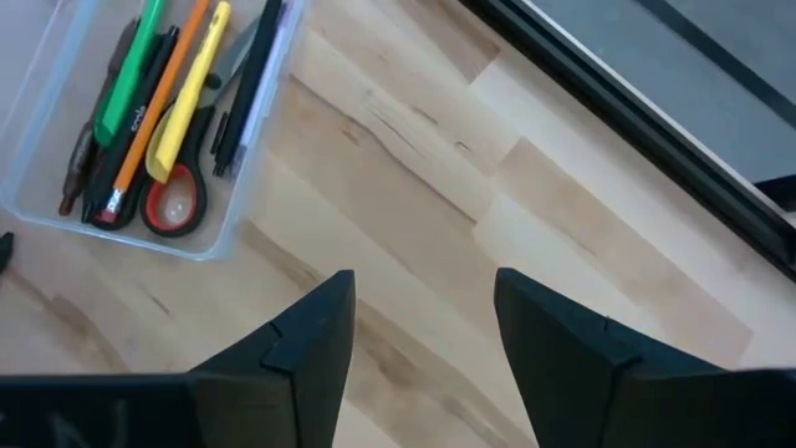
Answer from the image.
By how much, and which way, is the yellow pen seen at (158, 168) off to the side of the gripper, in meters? 0.155 meters to the left or so.
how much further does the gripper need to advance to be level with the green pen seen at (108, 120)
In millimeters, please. The green pen seen at (108, 120): 159 millimeters.
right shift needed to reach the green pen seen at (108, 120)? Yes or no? No.
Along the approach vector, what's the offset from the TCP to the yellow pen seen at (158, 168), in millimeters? Still 144 millimeters.
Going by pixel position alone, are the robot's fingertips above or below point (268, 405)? In the image, the robot's fingertips are above point (268, 405).
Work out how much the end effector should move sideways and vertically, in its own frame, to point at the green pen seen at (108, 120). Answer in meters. The gripper should go 0.189 meters to the left and 0.029 meters up.
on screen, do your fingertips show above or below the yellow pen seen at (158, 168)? The fingertips appear below the yellow pen seen at (158, 168) in the picture.
